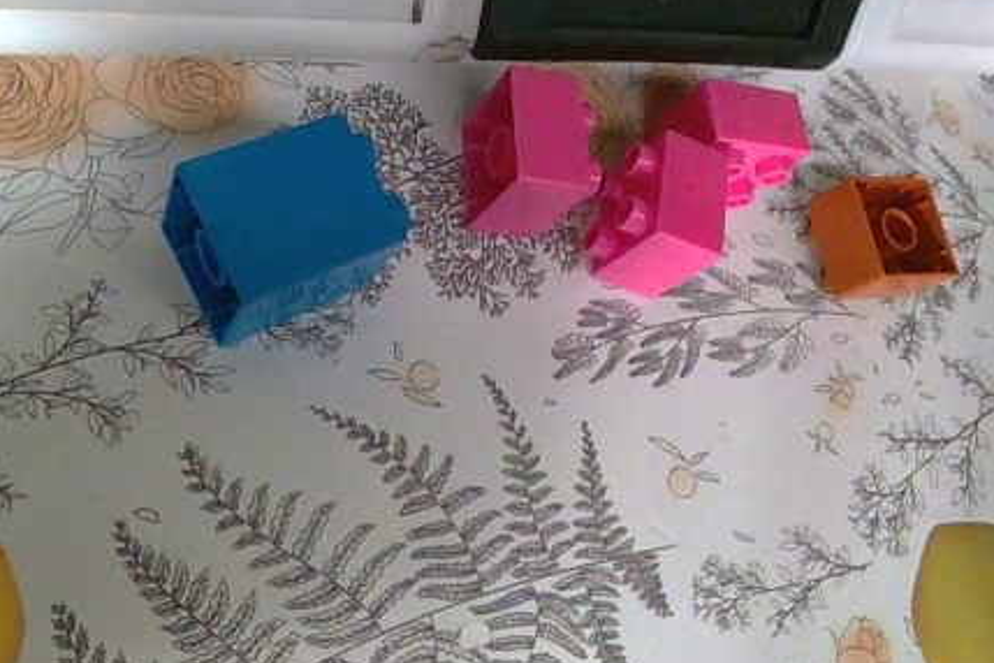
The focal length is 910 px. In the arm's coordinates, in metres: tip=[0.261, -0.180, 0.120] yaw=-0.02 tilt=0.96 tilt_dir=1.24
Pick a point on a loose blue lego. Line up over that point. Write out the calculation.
Loose blue lego: pixel (283, 221)
Spot straight below the gripper: (263, 627)
Error right in the picture ≈ -0.008 m (measured in the arm's xy plane; from this camera angle, the point appears right of the landing spot)
Error up in the picture ≈ 0.074 m
Picture right, in the arm's axes = (cos(yaw), sin(yaw)) = (cos(-0.02), sin(-0.02)) = (1.000, -0.020)
Picture up, in the arm's axes = (-sin(yaw), cos(yaw)) = (0.020, 1.000)
Move = error right * picture right + error up * picture up = -0.008 * (1.000, -0.020) + 0.074 * (0.020, 1.000) = (-0.007, 0.074) m
Target = tip + move = (0.261, -0.180) + (-0.007, 0.074) = (0.254, -0.106) m
Length of the move = sqrt((-0.007)^2 + 0.074^2) = 0.074 m
Lined up to begin with (within 0.02 m)? 0.074 >= 0.02, so no
